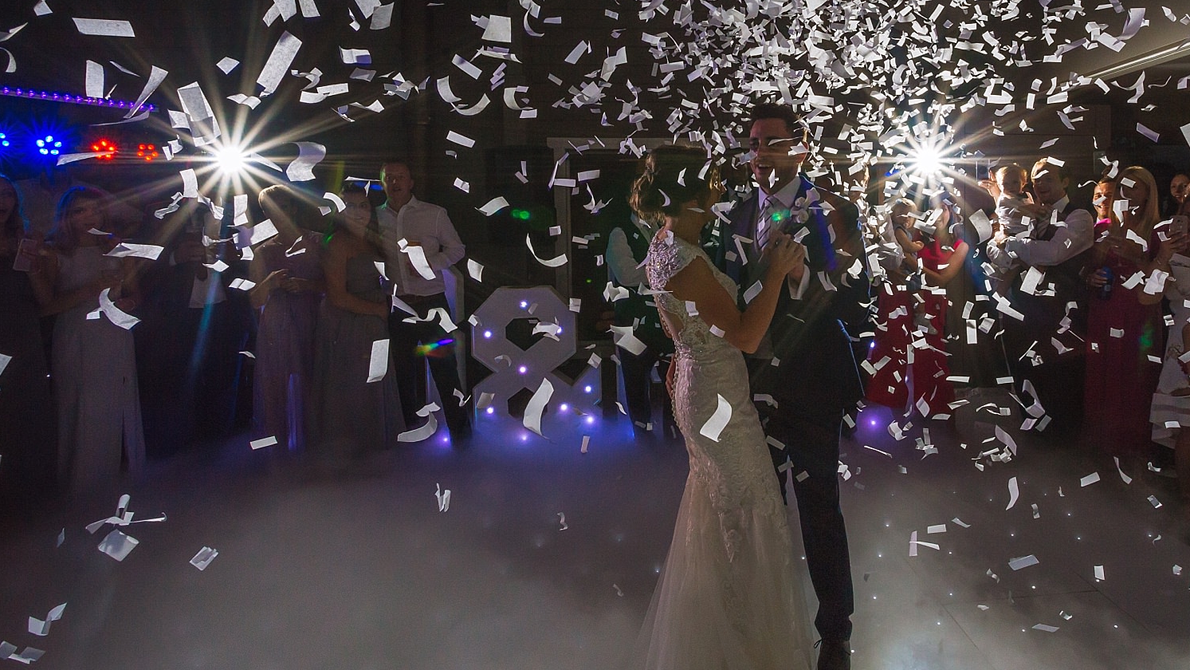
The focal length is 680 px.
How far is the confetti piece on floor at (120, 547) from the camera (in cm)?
273.6
